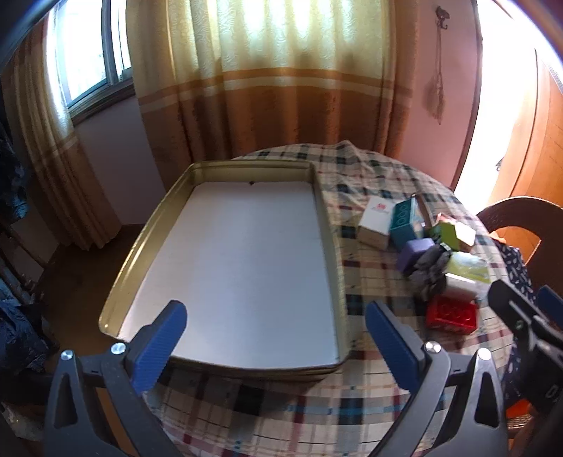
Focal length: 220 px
the point at 350,387 range from camera: 13.4 cm
the gold metal tray at pixel 331,225 range from camera: 20.3 cm
the point at 180,167 range from camera: 71.1 cm
